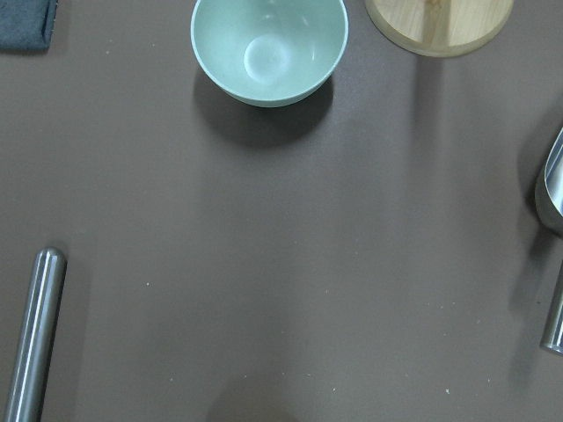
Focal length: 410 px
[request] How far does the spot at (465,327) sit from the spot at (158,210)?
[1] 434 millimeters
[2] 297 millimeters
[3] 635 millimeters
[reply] [2] 297 millimeters
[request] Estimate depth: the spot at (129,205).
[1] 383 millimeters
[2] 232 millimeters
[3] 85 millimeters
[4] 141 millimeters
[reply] [1] 383 millimeters
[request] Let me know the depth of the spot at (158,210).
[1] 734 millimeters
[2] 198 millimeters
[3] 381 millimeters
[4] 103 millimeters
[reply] [3] 381 millimeters
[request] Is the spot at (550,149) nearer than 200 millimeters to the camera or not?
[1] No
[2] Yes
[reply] [1] No
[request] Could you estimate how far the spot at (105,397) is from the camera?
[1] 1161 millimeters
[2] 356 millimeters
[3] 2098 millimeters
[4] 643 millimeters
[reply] [2] 356 millimeters
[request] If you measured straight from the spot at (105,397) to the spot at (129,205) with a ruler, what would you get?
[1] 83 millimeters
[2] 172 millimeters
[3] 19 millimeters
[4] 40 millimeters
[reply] [2] 172 millimeters
